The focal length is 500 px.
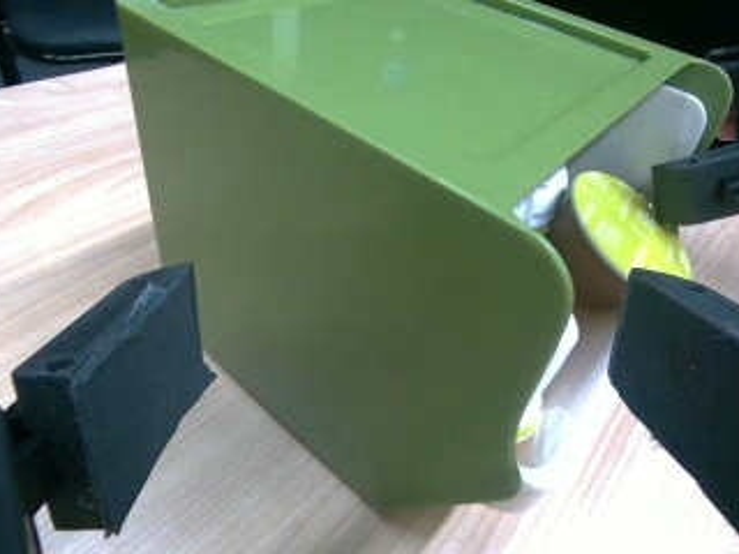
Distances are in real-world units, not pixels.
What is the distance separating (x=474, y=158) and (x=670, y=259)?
111 millimetres

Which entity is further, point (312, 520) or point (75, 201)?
point (75, 201)

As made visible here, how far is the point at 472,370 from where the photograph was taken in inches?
4.17

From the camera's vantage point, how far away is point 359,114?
0.341 feet

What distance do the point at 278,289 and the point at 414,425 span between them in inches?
2.10

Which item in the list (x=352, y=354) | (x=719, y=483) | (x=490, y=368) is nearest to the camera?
(x=719, y=483)

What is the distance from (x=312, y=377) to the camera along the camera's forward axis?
0.506 ft

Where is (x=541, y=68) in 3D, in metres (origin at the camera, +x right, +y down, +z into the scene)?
(0.051, -0.063, 0.150)

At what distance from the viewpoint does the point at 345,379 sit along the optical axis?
14.2 centimetres

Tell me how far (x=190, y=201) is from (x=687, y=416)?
138mm

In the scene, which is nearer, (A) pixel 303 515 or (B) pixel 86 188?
(A) pixel 303 515

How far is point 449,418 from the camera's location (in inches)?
4.67

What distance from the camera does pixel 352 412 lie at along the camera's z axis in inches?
5.81

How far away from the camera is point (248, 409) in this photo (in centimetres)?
19.3

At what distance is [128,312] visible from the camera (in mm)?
79

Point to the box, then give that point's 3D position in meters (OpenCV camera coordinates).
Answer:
[333, 266], at (-0.009, -0.003, 0.122)

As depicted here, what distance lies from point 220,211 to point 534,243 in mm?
96

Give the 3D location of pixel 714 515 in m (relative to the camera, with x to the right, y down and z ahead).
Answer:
(0.132, 0.092, 0.193)
